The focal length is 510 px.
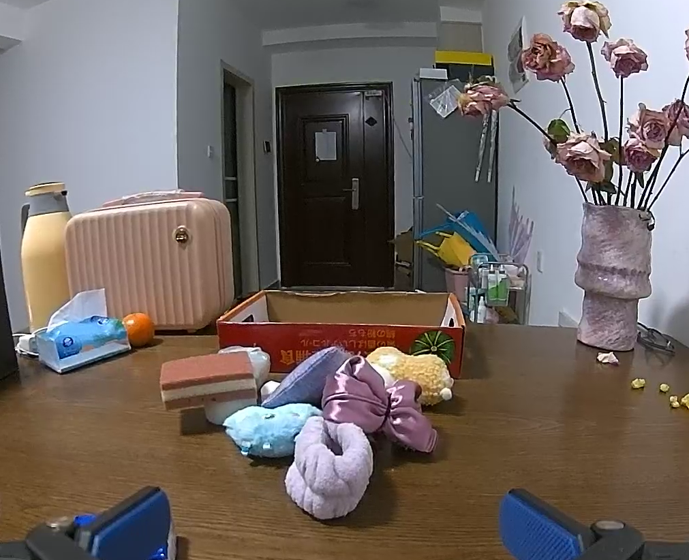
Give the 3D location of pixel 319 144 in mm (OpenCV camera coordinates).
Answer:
(-254, -1422, 5150)

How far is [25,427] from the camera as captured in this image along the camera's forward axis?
0.503m

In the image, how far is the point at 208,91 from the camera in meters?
3.490

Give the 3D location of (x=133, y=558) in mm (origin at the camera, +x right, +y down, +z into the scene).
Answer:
(-49, 62, 97)

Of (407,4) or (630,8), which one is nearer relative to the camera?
(630,8)

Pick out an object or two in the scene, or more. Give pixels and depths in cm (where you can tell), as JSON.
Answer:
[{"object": "purple satin bow", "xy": [377, 407], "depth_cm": 43.1}, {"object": "yellow plush", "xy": [414, 372]}, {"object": "lilac fluffy band", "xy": [329, 468]}, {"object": "blue plush", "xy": [268, 427], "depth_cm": 43.7}, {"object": "open red cardboard box", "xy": [343, 335]}, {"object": "pink layered sponge", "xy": [208, 381], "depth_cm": 49.7}]

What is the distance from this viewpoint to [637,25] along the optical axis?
3.203 ft

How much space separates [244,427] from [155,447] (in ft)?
0.359

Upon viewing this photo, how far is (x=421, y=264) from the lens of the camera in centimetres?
341.4

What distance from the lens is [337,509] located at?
1.126ft

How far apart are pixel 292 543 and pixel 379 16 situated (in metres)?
4.911

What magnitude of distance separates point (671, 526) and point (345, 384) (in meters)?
0.309

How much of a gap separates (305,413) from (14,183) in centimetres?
374.5

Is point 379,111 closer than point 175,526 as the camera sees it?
No

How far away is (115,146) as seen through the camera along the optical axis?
3.052m

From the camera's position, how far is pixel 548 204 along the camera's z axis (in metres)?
2.008

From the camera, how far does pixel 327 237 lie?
17.440 feet

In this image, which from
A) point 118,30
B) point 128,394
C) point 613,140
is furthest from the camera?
point 118,30
